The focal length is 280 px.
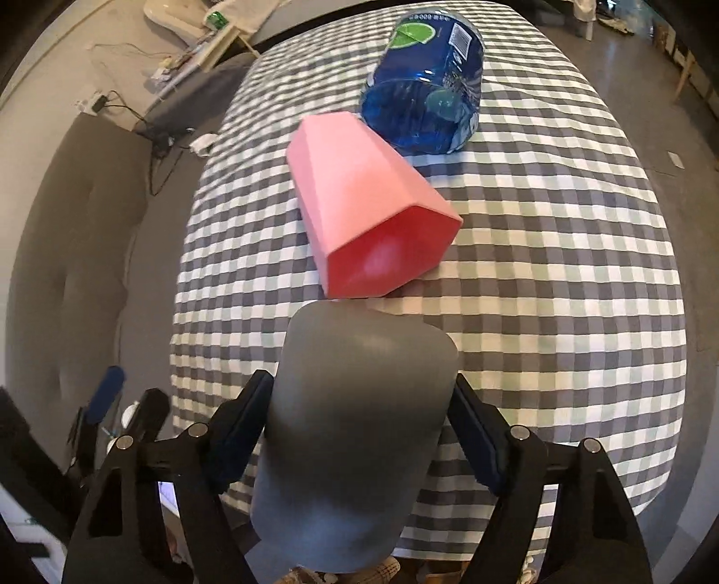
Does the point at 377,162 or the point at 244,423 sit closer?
the point at 244,423

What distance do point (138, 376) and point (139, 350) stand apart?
0.070 meters

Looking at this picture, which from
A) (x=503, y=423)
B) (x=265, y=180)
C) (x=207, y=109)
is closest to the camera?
(x=503, y=423)

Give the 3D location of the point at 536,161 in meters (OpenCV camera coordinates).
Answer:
(0.110, -0.087, 0.129)

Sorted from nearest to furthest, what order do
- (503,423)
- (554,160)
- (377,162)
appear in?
(503,423) < (377,162) < (554,160)

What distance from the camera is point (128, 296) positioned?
0.630 meters

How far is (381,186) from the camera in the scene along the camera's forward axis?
9.5cm

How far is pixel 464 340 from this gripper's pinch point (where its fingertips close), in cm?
5.5

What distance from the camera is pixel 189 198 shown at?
1.910 ft

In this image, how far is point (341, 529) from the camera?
0.074 meters

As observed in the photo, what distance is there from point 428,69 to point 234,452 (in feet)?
0.597

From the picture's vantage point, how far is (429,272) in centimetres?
14.4

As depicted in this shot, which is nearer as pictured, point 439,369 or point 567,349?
point 439,369

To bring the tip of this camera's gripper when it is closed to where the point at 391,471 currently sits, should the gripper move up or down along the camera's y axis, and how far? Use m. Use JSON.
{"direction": "down", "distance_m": 0.020}

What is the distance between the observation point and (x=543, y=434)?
10.6cm

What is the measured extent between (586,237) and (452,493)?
158mm

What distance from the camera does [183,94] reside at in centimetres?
56.0

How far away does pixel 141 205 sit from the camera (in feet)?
2.265

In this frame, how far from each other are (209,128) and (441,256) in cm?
88.5

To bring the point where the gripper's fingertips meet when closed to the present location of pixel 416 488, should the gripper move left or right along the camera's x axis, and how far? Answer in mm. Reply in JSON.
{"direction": "right", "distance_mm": 21}

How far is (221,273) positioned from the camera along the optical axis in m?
0.198

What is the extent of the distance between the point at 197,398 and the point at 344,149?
205 mm

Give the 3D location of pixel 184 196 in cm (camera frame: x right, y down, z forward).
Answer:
(-46.9, -28.0, 59.7)

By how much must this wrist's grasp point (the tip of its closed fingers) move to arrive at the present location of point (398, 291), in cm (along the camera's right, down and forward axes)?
(2.0, -4.2, 1.9)

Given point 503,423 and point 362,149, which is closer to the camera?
point 503,423

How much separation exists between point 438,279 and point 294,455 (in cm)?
10.8

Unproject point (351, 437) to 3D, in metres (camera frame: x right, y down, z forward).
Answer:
(-0.002, 0.041, 0.077)
